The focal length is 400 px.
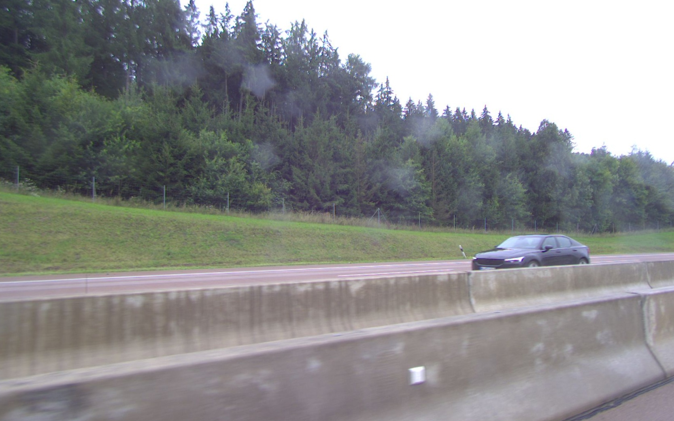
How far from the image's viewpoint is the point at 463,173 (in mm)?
51791

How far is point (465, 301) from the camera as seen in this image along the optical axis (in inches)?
243

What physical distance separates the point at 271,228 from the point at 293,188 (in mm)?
11197

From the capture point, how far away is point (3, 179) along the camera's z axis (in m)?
28.8

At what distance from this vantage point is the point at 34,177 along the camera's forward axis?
29.4m

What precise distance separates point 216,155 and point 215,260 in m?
14.7

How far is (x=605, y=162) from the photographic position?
73797mm

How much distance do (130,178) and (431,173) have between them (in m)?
33.2

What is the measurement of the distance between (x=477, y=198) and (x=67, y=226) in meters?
44.5

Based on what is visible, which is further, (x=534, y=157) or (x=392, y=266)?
(x=534, y=157)

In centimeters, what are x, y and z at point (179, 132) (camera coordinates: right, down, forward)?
(-1412, -669, 3524)

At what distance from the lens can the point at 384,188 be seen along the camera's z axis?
45.7 m

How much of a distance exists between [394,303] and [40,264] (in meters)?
20.3

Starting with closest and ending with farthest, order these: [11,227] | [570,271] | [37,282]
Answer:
1. [570,271]
2. [37,282]
3. [11,227]

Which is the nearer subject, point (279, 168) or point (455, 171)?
point (279, 168)

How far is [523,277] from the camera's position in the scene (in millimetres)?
7022

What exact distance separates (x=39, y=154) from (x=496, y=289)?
34.6 m

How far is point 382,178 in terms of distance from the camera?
4511 centimetres

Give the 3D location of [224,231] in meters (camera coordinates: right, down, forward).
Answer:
(-7.78, 1.37, 27.02)

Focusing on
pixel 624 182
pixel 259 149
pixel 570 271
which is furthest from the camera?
pixel 624 182

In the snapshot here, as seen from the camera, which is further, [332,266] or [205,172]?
[205,172]

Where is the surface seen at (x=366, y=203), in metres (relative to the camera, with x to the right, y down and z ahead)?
(3.26, -0.78, 45.17)

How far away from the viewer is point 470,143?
188 ft
